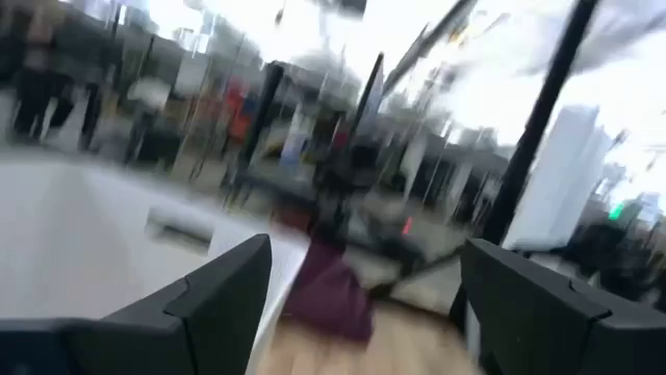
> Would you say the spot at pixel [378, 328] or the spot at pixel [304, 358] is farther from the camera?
The spot at pixel [378, 328] is further away.
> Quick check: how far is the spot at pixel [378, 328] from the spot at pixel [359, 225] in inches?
I get 13.3 inches.
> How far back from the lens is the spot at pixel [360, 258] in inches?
The camera is 31.8 inches from the spot at pixel [360, 258].
